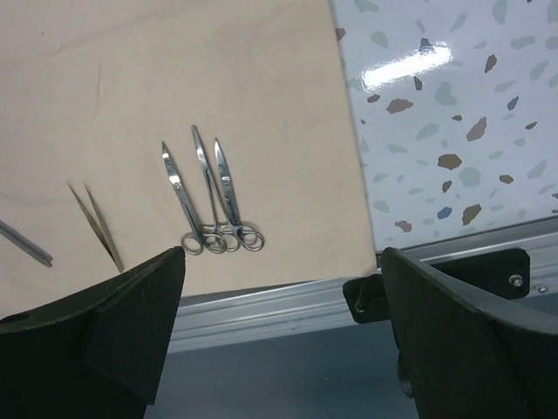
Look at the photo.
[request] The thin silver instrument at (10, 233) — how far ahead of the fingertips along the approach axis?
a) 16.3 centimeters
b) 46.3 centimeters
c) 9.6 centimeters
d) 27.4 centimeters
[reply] a)
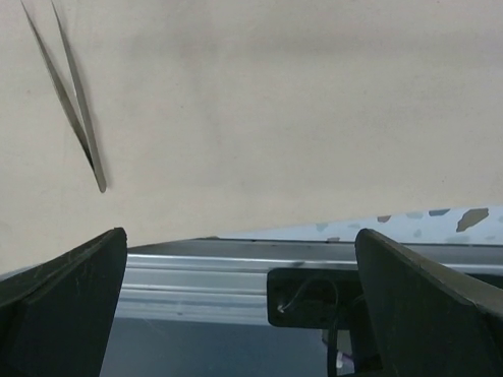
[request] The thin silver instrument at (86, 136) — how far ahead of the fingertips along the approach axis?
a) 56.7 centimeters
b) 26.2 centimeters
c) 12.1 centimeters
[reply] c)
